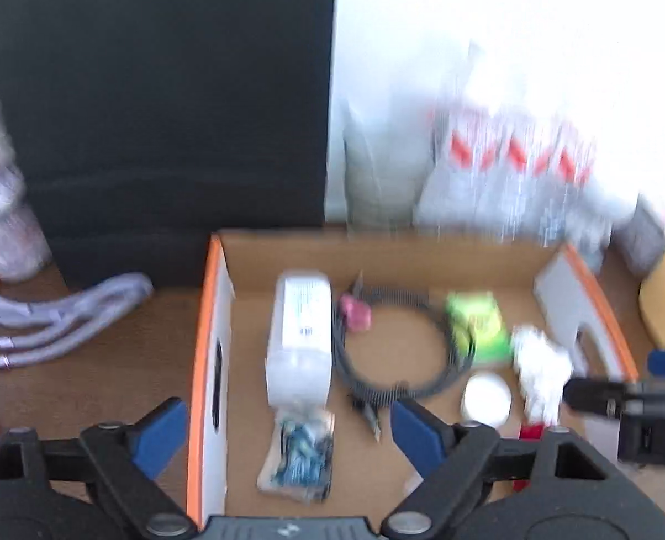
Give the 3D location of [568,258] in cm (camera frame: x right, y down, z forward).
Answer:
(23.2, -1.6, 35.8)

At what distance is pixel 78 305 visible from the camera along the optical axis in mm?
310

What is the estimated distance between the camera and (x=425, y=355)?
0.344 m

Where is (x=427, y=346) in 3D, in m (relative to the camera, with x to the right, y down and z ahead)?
(0.084, 0.066, 0.351)

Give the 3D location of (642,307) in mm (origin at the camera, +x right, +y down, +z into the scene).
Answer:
(394, 37, 411)

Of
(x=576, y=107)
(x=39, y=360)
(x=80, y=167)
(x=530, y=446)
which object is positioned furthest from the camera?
(x=576, y=107)

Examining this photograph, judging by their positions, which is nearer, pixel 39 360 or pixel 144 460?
pixel 144 460

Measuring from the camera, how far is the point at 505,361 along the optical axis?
33.1 cm

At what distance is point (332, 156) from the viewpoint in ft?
1.383

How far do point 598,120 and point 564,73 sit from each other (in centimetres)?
6.1

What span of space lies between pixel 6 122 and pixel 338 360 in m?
0.330

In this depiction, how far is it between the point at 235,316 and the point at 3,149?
270mm

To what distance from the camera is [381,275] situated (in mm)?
370

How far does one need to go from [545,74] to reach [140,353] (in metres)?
0.452

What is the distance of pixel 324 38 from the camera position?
22.3 centimetres

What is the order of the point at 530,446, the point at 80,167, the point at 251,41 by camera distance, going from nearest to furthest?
the point at 530,446 → the point at 251,41 → the point at 80,167

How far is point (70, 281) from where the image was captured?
13.82 inches

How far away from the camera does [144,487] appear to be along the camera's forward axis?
64 mm

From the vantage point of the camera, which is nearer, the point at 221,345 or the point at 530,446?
the point at 530,446

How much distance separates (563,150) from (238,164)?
316 millimetres

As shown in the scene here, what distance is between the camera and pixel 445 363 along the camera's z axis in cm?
34.1

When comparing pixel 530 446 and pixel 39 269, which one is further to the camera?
pixel 39 269

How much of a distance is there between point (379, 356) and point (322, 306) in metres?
0.081
